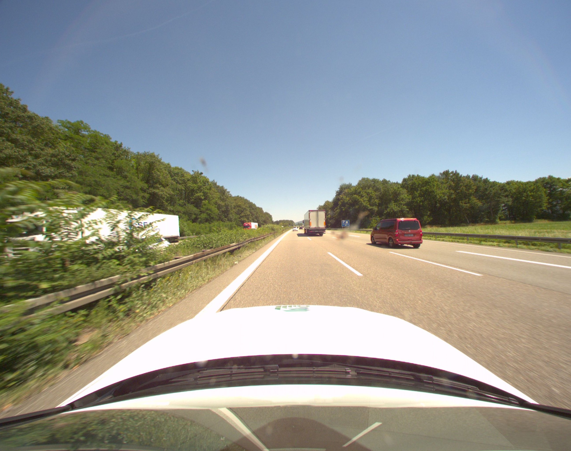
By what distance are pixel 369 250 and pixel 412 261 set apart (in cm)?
422

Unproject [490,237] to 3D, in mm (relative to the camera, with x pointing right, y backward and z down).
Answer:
(14819, -15767, 991)

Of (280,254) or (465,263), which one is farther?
(280,254)

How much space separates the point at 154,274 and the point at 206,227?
6542 centimetres

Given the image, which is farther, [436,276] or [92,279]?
[436,276]

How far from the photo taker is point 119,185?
117ft

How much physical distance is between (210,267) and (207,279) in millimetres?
1093

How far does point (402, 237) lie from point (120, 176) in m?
54.1

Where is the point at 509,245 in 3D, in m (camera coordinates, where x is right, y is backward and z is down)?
(14.48, -14.08, 1.36)

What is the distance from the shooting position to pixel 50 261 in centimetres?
283

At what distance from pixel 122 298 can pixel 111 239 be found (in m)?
1.17

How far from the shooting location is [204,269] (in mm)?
7022

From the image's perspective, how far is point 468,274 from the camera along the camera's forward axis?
6407 mm

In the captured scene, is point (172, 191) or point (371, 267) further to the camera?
point (172, 191)

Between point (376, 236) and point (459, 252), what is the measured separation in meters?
6.05

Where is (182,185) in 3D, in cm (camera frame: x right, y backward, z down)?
(-3580, -7167, -1283)

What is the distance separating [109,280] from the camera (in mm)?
3595

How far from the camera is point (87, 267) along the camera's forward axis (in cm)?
344

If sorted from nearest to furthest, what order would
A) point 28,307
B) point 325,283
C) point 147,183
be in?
point 28,307, point 325,283, point 147,183

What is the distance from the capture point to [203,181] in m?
77.0

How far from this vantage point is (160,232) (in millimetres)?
4902

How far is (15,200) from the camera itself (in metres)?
2.68

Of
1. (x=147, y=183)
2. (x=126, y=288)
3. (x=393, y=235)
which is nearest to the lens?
(x=126, y=288)
